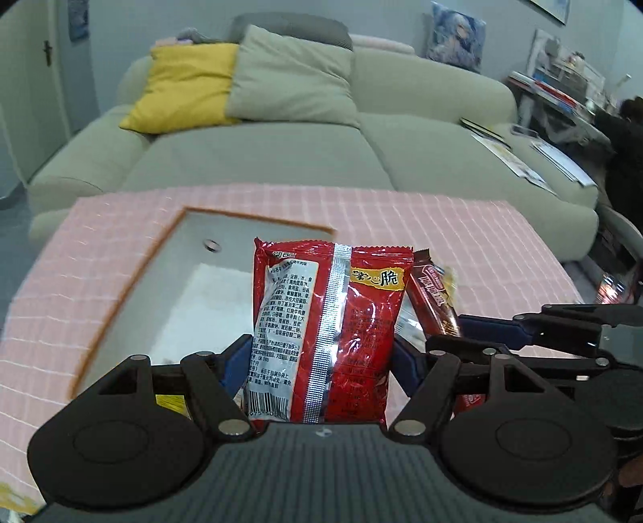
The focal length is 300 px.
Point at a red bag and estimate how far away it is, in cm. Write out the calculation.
Position in the image: (326, 302)
Endpoints: (255, 328), (393, 338)
Size in the image = √((393 − 255)² + (338 − 328)²) = 138 px
Physical size ≈ 6.4 cm
Depth = focal length × physical size ÷ size in the image = 300 × 6.4 ÷ 138 = 13.9 cm
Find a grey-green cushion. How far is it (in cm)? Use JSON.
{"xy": [284, 79], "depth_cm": 82.7}
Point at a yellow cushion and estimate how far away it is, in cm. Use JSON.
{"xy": [188, 86], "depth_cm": 79.0}
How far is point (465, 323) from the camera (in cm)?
18.2
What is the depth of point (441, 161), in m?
0.813
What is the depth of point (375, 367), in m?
0.127
